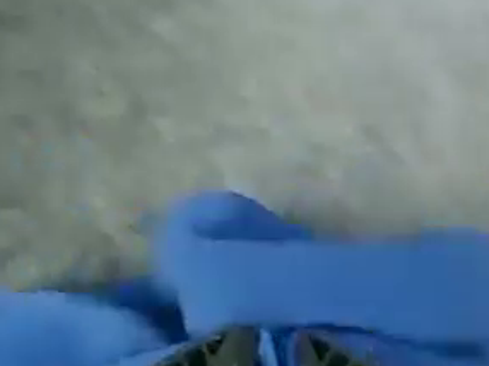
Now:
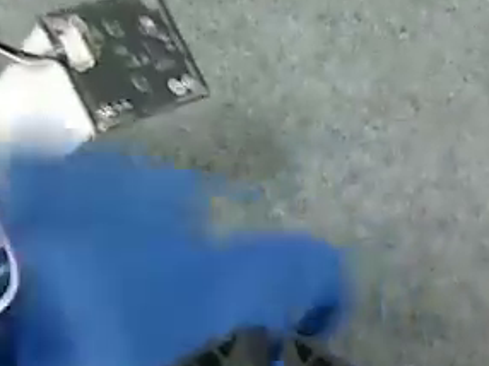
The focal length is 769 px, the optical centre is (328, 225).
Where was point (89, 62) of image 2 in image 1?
moved
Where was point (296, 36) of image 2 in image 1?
out of view
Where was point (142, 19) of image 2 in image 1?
moved
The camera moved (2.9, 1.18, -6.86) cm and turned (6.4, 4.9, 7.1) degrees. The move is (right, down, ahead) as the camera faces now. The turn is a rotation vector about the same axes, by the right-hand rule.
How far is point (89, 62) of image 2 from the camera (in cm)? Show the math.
Match in image 1: it moved, so can't triangulate
Depth by eye: about 23.0 cm
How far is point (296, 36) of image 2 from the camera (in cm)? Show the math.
Match in image 1: out of view, so can't triangulate
Depth by eye: about 42.2 cm
